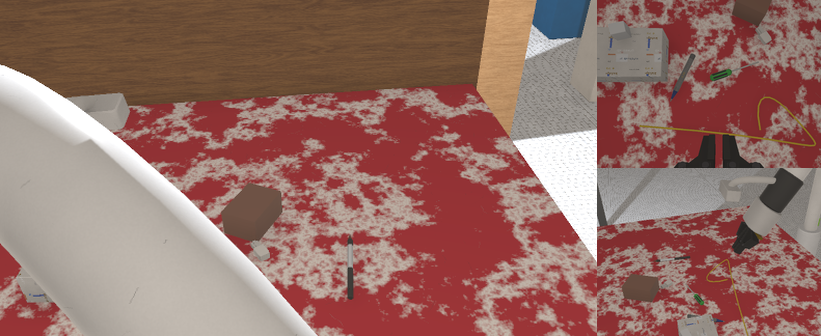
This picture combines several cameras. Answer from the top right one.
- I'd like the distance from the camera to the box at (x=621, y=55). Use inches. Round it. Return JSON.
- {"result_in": 11}
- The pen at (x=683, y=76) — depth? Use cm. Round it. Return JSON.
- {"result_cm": 31}
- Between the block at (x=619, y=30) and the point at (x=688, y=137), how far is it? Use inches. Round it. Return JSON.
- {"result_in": 8}
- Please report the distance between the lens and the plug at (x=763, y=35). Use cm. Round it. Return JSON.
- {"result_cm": 32}
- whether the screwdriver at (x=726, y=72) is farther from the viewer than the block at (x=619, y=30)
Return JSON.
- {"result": true}
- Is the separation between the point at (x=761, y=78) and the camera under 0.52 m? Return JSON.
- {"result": true}
